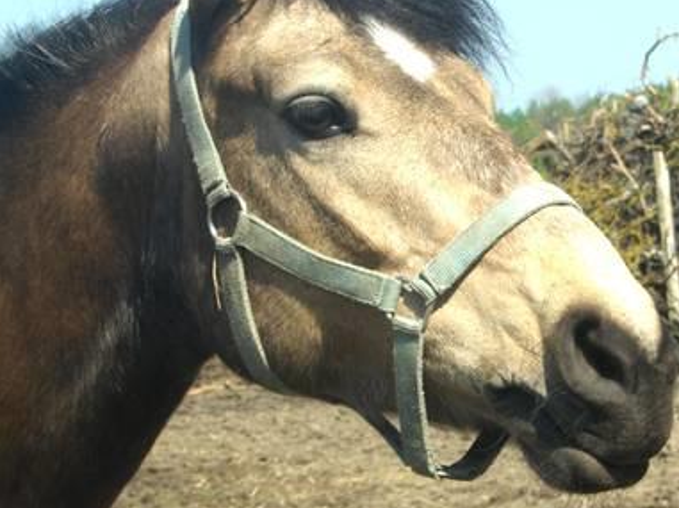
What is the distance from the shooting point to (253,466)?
8889mm

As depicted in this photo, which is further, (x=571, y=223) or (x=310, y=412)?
(x=310, y=412)

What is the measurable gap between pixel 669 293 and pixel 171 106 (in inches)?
379

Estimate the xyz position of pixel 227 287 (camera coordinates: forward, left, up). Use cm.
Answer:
(254, 20, -6)

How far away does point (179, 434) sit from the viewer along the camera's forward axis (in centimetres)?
1007

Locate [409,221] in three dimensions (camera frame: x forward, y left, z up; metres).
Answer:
(2.41, -0.12, 0.05)

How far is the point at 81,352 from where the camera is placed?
2.65 m

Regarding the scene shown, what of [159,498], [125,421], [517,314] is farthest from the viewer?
[159,498]

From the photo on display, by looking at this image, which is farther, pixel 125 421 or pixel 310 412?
pixel 310 412

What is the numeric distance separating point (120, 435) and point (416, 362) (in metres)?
0.64

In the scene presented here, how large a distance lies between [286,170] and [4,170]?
2.04ft

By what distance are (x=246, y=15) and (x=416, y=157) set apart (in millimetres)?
441

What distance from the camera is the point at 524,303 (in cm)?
229

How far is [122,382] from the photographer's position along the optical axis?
8.76ft

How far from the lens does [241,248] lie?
253cm

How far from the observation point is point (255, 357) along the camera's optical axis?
2.54m

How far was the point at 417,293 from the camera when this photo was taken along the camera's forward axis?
237 centimetres

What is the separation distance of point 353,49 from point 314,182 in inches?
9.6

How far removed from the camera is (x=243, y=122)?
2568 mm

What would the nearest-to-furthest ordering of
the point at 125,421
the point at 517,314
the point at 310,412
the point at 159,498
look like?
the point at 517,314
the point at 125,421
the point at 159,498
the point at 310,412

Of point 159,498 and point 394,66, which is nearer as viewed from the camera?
point 394,66

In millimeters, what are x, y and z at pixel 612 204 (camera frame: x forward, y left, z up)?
(12111, -2277, 417)

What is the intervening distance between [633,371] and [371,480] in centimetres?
620
